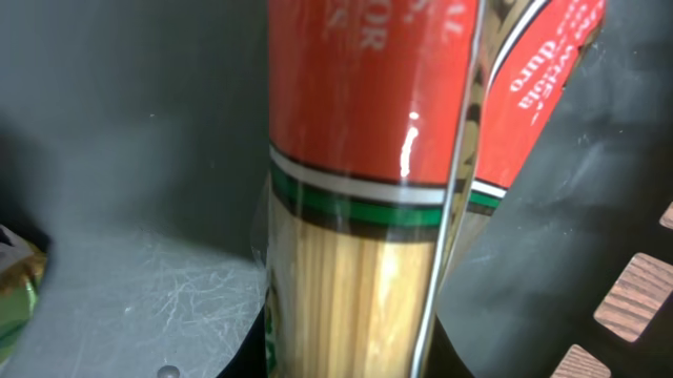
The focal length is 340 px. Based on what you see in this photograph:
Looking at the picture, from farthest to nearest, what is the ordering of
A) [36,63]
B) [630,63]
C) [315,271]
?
[630,63] > [36,63] > [315,271]

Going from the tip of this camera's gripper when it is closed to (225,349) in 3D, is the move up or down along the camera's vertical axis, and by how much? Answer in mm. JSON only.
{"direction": "down", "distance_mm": 19}

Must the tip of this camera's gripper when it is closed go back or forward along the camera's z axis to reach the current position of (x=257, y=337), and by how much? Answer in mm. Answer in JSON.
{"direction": "back", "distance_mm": 31}

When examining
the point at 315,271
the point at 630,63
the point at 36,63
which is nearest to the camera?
the point at 315,271

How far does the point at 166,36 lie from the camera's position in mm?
86

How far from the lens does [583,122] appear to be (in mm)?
109

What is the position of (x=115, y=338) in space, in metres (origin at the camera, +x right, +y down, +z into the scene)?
(-0.069, 0.046, 0.104)

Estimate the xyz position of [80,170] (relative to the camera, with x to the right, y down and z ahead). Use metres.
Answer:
(-0.068, -0.005, 0.090)

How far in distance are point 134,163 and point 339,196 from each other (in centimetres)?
7.1

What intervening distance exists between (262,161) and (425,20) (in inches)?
2.61

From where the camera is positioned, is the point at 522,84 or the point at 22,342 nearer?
the point at 522,84

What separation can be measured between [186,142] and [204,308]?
0.052 meters

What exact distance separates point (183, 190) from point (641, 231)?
143 millimetres

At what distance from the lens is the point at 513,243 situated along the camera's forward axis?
119mm

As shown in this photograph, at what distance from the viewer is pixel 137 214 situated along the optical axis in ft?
0.314

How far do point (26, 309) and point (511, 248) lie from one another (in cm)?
15.0

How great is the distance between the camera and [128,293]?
0.101m

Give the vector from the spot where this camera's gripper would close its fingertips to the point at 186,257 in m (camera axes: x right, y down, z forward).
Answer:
(-0.044, -0.013, 0.006)

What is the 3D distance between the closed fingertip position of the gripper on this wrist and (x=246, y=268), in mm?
31

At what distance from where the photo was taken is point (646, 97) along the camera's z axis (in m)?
0.104

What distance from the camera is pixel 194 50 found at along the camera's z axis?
8.8cm

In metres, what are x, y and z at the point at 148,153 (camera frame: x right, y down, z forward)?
(-0.051, -0.010, 0.092)

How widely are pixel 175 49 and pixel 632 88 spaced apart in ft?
0.438

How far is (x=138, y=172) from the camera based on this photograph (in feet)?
0.304

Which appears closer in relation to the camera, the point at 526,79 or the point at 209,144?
the point at 526,79

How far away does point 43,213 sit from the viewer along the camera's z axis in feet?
0.299

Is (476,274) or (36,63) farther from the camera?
(476,274)
